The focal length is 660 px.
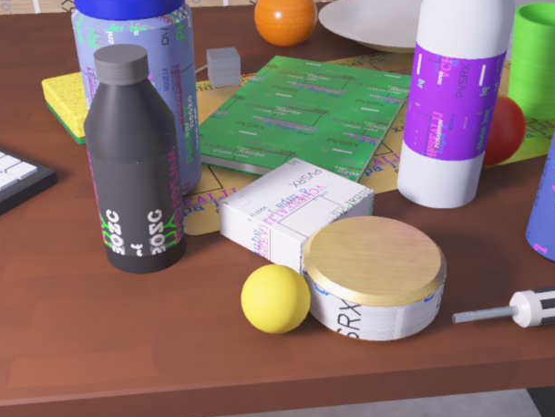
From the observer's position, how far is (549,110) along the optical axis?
611mm

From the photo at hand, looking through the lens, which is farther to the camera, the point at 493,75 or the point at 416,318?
the point at 493,75

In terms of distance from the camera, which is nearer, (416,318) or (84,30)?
(416,318)

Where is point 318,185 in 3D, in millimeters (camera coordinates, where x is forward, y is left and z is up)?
(465, -29, 16)

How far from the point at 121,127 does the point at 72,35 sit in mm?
494

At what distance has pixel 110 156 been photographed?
0.379 m

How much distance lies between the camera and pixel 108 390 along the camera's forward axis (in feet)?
1.131

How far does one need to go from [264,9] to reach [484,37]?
367 millimetres

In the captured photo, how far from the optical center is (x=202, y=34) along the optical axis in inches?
31.95

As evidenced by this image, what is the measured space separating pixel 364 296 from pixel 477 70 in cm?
17.6

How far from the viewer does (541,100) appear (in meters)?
0.605

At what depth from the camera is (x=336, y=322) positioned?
1.226ft

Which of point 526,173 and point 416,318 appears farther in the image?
point 526,173

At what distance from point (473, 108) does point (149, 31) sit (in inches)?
8.63

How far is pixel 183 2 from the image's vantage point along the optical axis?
0.438 meters

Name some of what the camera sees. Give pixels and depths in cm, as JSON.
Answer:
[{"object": "box", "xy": [290, 210], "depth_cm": 43.9}, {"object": "screwdriver", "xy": [546, 306], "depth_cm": 37.6}, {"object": "can", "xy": [374, 278], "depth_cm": 37.0}, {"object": "cube", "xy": [223, 67], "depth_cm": 66.6}]

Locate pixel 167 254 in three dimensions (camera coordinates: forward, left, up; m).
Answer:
(0.426, 0.072, -0.030)

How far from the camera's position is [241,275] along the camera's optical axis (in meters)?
0.427
